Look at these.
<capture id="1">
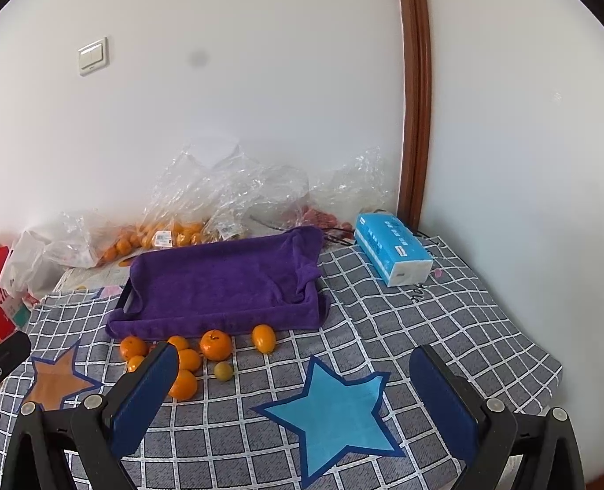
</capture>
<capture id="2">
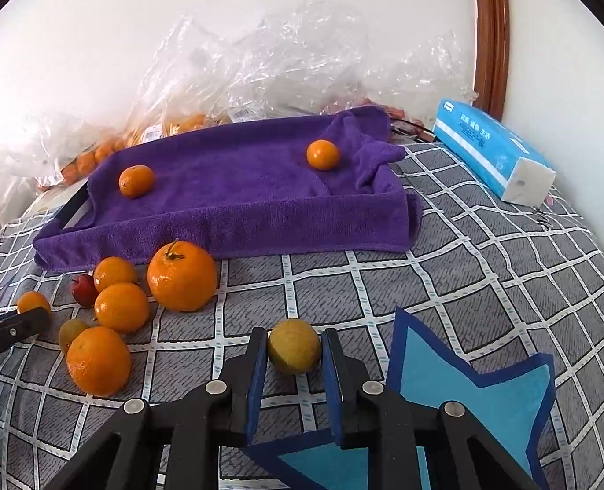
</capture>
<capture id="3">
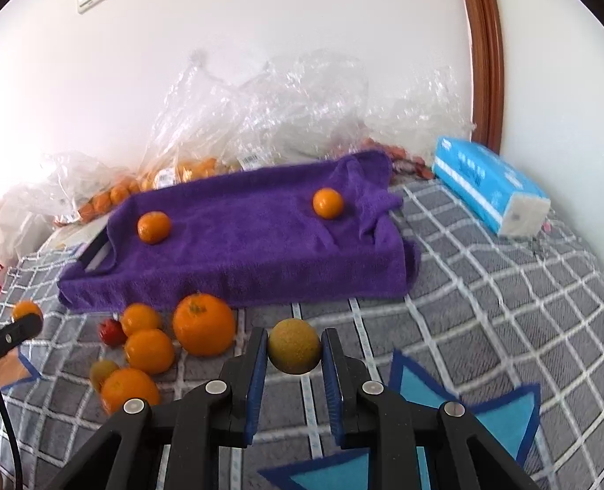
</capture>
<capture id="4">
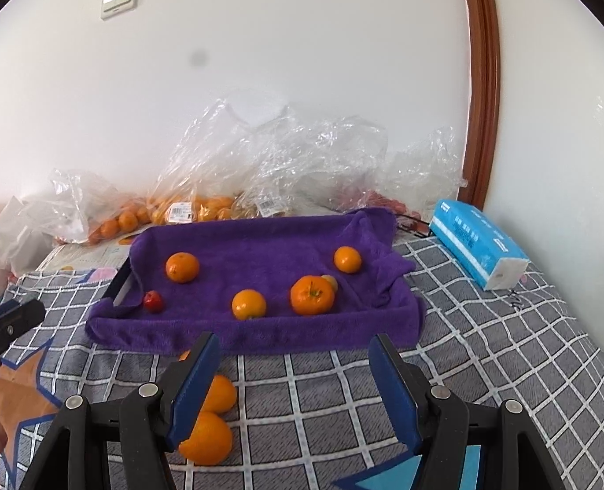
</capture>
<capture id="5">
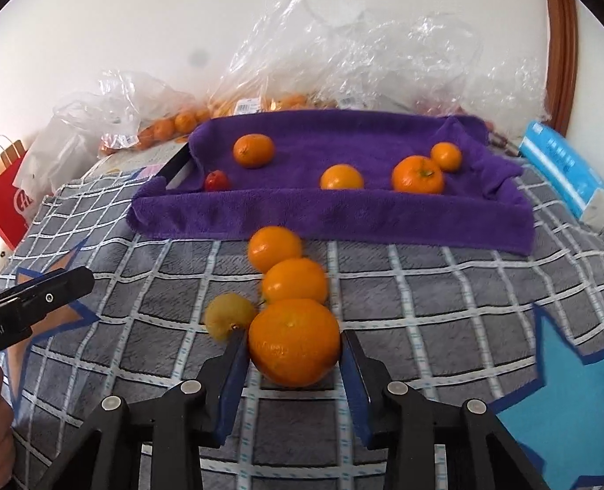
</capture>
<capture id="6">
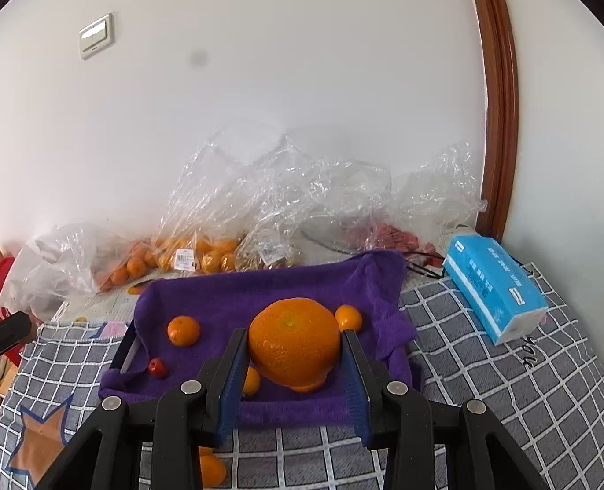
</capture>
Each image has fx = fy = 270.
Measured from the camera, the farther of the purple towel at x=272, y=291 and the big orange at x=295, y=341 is the purple towel.
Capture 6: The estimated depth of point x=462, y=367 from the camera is 23 cm.
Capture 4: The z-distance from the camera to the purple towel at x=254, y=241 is 39 cm.
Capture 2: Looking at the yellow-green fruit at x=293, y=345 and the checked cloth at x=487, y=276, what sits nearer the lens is the yellow-green fruit.
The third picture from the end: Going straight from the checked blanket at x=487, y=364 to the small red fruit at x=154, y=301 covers 35 cm.
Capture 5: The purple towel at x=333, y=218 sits 18 cm from the camera.
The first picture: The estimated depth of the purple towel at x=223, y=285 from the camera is 46 cm.
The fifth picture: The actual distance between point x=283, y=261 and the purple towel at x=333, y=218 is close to 5 cm.
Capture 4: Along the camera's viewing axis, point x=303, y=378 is 21 cm out.
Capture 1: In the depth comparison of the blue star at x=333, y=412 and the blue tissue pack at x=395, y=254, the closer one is the blue star.
